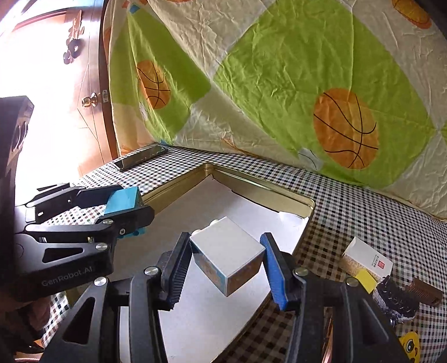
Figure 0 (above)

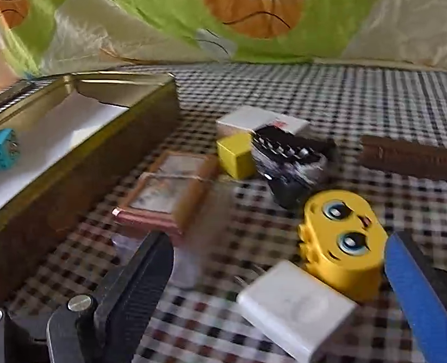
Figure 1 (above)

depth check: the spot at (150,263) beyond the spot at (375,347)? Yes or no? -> No
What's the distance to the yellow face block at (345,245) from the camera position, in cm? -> 15.7 cm
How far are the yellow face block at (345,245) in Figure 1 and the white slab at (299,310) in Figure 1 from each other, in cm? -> 4.1 cm
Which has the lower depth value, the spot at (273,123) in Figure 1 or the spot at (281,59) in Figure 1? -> The spot at (273,123) in Figure 1
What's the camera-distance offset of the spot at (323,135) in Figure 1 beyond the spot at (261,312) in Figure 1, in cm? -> 15.8 cm
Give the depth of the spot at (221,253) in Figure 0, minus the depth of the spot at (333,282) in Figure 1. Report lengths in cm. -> -5.9 cm
